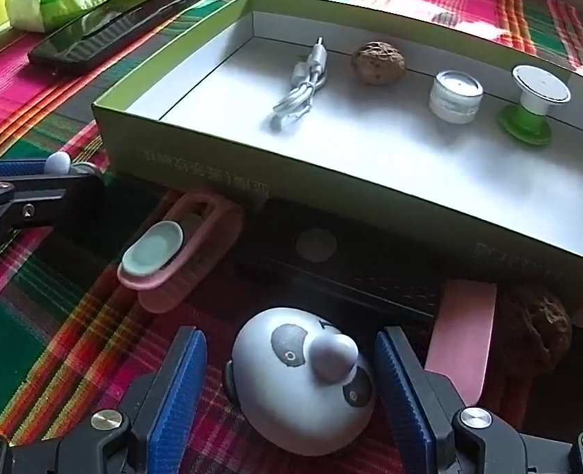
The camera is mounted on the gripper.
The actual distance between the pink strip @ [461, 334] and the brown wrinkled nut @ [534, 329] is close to 23 millimeters.
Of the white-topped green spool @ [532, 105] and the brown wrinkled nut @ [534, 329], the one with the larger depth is the white-topped green spool.
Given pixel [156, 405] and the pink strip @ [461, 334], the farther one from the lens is the pink strip @ [461, 334].
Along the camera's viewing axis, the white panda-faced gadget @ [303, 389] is 101 millimeters out.
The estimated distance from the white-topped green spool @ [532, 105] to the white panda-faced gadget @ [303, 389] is 179 millimeters.
